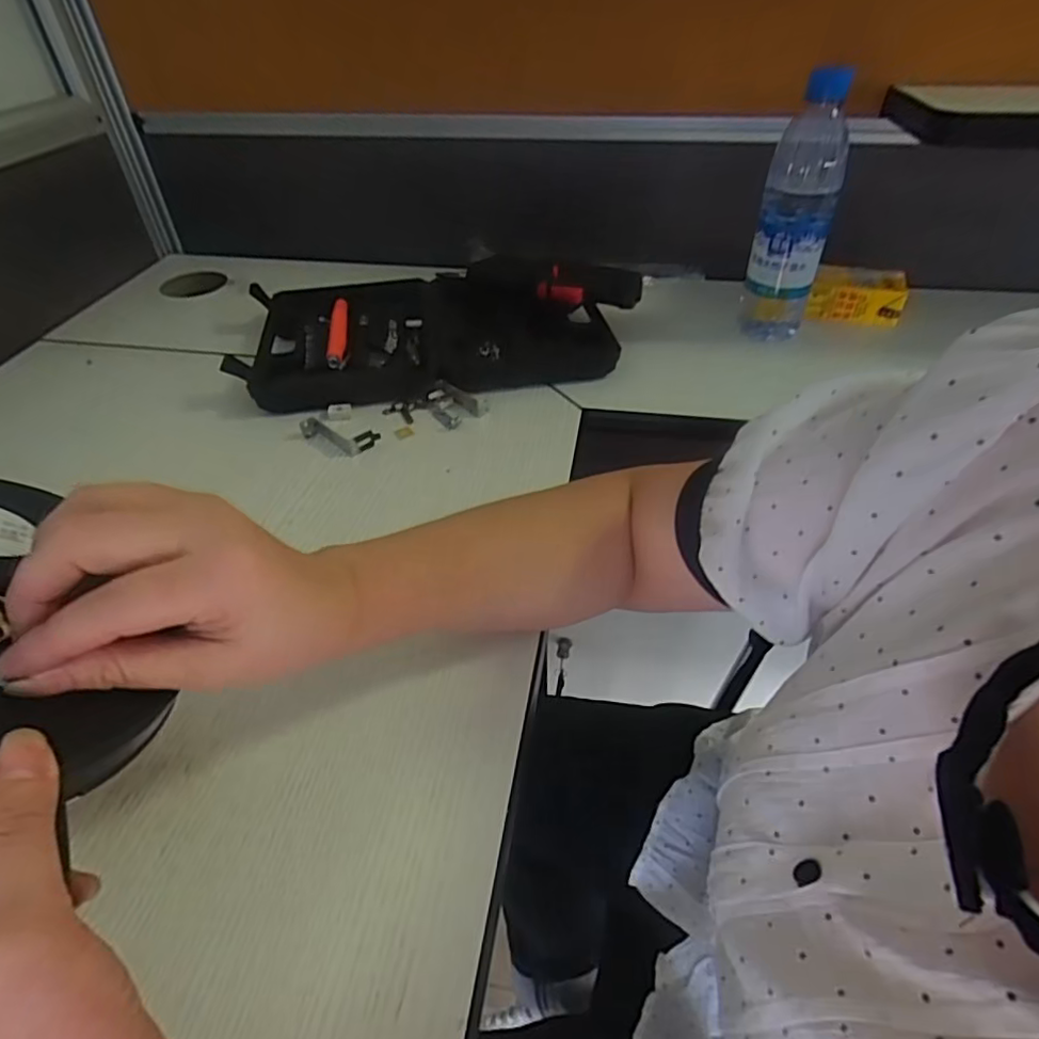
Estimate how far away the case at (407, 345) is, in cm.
62.9
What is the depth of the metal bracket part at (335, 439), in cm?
51.9
